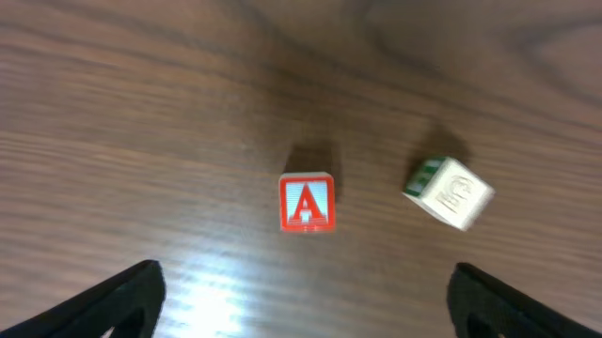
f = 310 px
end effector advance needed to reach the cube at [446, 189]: 0.08 metres
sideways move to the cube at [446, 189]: 0.08 metres to the right
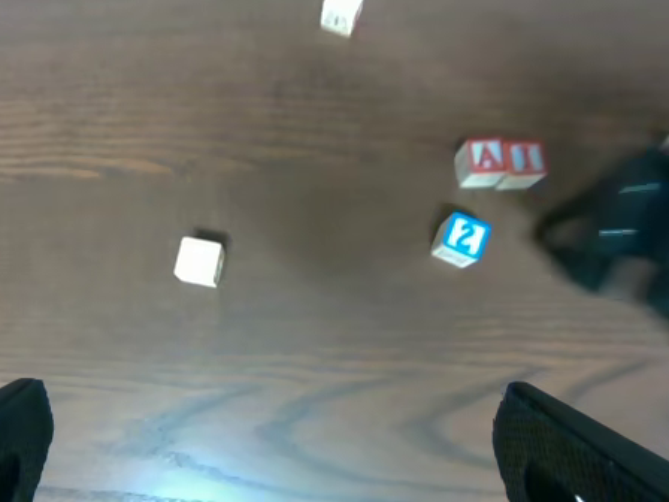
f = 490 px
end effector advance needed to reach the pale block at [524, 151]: 0.31 metres
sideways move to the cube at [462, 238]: 0.15 metres to the right
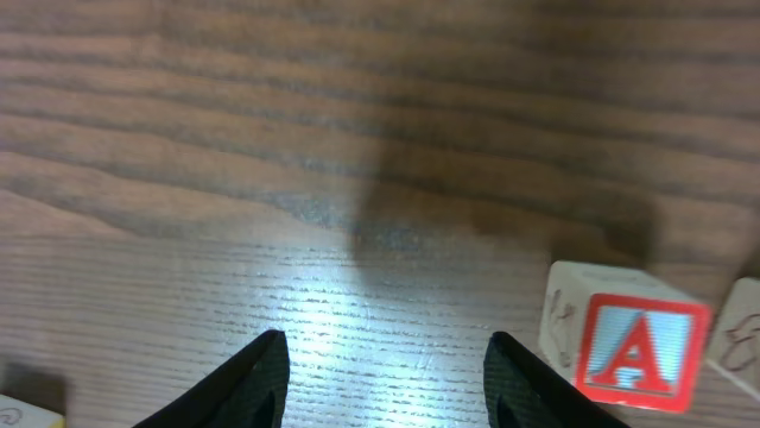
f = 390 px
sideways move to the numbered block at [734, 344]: 0.11 metres to the right
